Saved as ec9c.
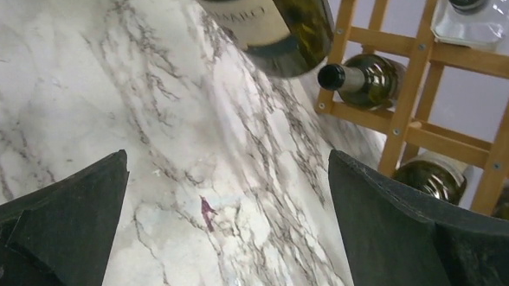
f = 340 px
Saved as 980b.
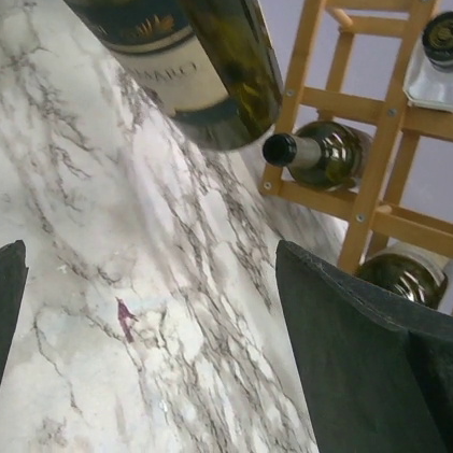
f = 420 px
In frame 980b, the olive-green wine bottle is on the right.
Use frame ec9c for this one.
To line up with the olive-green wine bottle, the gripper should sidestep right.
